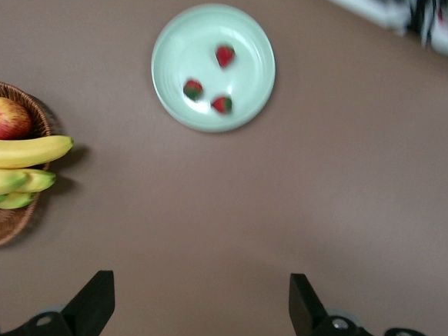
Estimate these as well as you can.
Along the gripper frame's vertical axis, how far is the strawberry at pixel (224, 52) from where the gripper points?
23.2 cm up
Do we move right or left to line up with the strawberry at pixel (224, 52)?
Right
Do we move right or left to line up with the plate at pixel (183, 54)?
Left
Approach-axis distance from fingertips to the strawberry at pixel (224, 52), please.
Around 33.0 cm
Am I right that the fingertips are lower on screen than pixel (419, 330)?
No
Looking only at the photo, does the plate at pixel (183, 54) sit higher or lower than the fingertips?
Higher
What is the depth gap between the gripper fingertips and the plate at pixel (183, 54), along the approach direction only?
Around 35.6 cm
